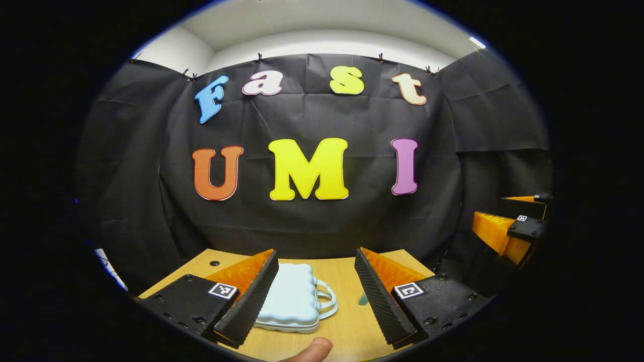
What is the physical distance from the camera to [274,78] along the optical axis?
62.7 centimetres

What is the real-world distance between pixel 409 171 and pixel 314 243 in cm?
58.3

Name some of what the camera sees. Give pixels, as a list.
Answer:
- wooden table [347,327]
- small pale blue suitcase [294,301]

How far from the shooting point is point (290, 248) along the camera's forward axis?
0.67 meters

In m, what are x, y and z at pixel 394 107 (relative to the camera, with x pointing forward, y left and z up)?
(0.668, -0.372, 0.435)

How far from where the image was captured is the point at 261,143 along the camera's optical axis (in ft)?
2.10

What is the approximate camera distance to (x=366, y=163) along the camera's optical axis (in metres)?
0.67

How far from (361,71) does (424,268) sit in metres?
1.16

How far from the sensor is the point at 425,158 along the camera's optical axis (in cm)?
68.2

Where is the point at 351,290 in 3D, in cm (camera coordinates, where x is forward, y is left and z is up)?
(43.9, -10.7, -43.3)

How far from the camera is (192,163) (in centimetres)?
61.3

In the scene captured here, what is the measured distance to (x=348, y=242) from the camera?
2.249ft

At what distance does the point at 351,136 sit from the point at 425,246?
795 millimetres

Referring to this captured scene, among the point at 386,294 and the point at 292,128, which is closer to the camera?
the point at 386,294

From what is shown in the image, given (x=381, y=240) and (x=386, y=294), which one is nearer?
(x=386, y=294)

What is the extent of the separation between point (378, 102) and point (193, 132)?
3.197 feet

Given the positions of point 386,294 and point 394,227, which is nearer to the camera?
point 386,294

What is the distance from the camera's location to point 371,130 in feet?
2.19
